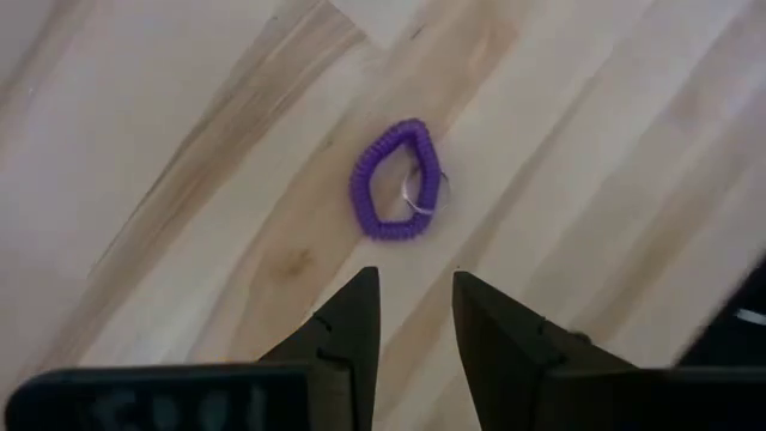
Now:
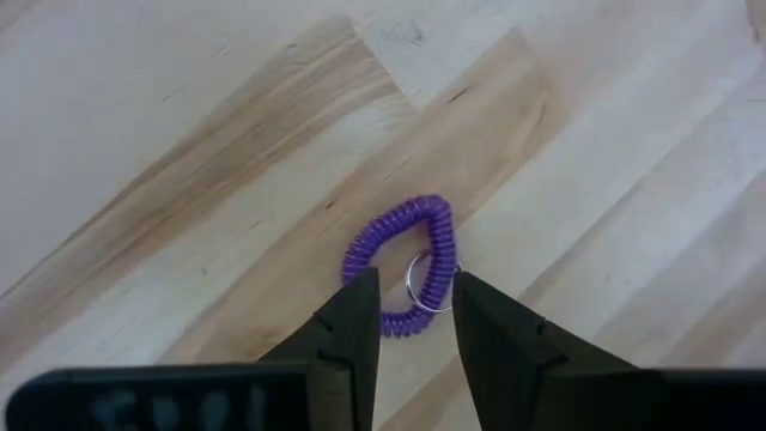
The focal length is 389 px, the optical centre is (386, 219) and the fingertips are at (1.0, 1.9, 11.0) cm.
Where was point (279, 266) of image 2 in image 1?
[300, 196]
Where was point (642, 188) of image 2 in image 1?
[595, 85]
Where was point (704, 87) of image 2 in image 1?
out of view
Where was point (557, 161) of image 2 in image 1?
[513, 72]
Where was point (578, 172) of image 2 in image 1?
[534, 80]
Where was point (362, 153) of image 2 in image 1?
[347, 95]
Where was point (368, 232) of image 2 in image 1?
[364, 158]
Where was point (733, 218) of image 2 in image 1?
[690, 93]
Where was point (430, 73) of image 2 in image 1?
[390, 15]
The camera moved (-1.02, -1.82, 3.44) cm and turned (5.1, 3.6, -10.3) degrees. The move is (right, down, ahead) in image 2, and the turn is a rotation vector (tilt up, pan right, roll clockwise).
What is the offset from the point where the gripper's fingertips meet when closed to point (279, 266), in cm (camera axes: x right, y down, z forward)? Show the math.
Match in image 1: (300, 196)
Lens distortion: small
With the camera's turn undone = (300, 196) rotated by (-5.1, -3.6, 10.3) degrees = (277, 213)
Disparity in y = 213 - 266 = -53 px
Pixels from centre = 213 - 219 = -6 px
Depth = (focal length * move down - pixels from centre * move ahead) / disparity = (389 * (-1.82) - (-6) * 3.44) / (-53) = (-707.98 - (-20.64)) / (-53) = -687.34 / (-53) = 13.0 cm
Right of the camera = (x - centre x) * depth / focal length = (279 - 386) * 13.0 / 389 = -3.6 cm
Down from the camera = (y - centre y) * depth / focal length = (266 - 219) * 13.0 / 389 = 1.6 cm
From the fingertips = (right, down, depth) - fingertips = (-3.6, 1.6, 13.0) - (1.0, 1.9, 11.0) = (-4.6, -0.3, 2.0) cm
Between the fingers? no
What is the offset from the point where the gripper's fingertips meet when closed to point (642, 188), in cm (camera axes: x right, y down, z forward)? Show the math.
Match in image 1: (595, 85)
Lens distortion: small
With the camera's turn undone = (595, 85) rotated by (-5.1, -3.6, 10.3) degrees = (577, 161)
Disparity in x = 577 - 642 = -65 px
Pixels from centre = 577 - 386 = 191 px
Depth = (focal length * move right - pixels from centre * move ahead) / disparity = (389 * (-1.02) - 191 * 3.44) / (-65) = (-396.78 - 657.04) / (-65) = -1053.82 / (-65) = 16.2 cm
Right of the camera = (x - centre x) * depth / focal length = (642 - 386) * 16.2 / 389 = 10.7 cm
Down from the camera = (y - centre y) * depth / focal length = (188 - 219) * 16.2 / 389 = -1.3 cm
From the fingertips = (right, down, depth) - fingertips = (10.7, -1.3, 16.2) - (1.0, 1.9, 11.0) = (9.7, -3.2, 5.2) cm
Between the fingers? no
